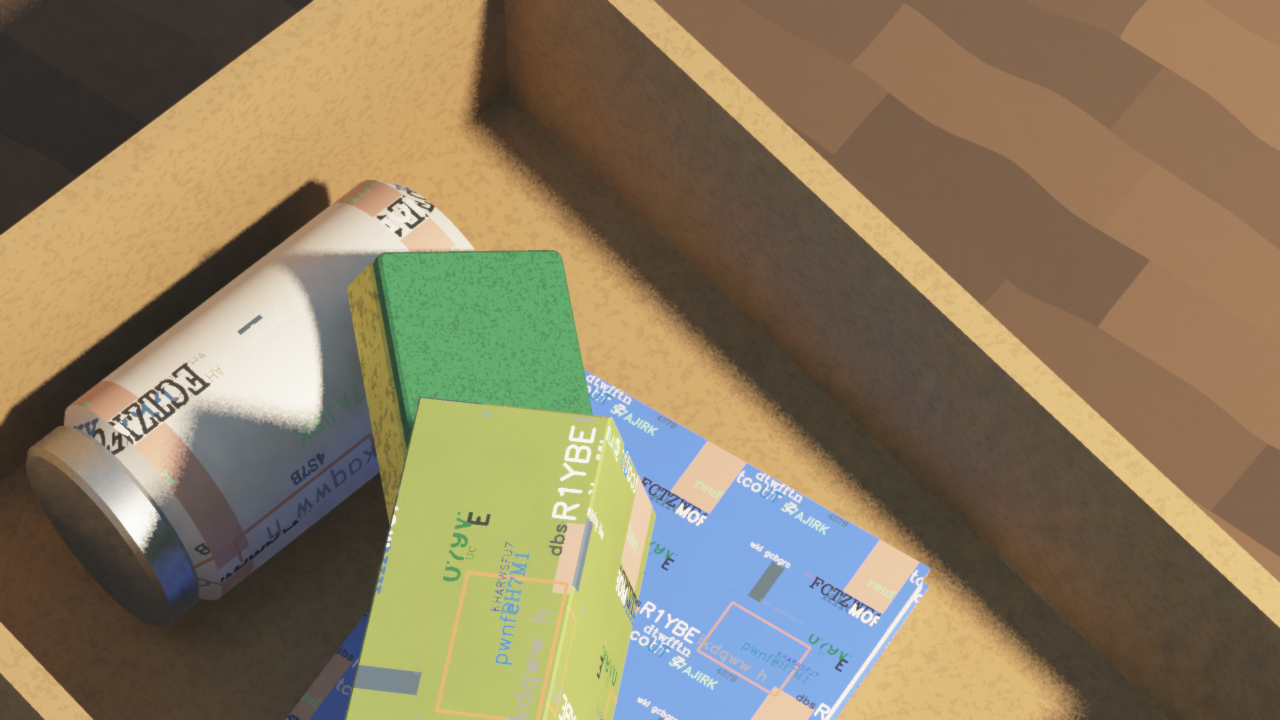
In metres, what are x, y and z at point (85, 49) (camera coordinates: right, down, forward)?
(-0.187, -0.105, 1.998)

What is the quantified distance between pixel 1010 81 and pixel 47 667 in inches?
15.00

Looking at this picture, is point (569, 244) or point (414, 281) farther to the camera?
point (569, 244)

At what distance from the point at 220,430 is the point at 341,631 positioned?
8.8cm

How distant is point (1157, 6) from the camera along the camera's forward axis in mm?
2003

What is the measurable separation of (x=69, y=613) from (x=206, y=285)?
0.117 meters

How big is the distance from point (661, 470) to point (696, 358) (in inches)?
2.02

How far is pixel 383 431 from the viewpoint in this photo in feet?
5.994

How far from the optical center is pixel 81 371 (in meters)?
1.902

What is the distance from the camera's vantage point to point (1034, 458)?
1824mm

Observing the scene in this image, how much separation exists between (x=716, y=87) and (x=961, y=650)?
197 mm

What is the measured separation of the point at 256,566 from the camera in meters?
1.867

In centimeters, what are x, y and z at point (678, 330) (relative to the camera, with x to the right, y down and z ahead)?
(1.3, -1.0, 194.1)

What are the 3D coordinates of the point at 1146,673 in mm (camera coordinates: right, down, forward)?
(159, 98, 1862)

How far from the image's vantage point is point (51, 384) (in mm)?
1894

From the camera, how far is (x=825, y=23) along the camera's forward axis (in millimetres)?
2001

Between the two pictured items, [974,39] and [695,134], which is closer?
[695,134]

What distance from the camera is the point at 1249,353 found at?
1.938 meters

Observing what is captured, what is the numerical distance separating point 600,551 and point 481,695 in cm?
6.3

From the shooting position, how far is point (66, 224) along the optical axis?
1.827 meters
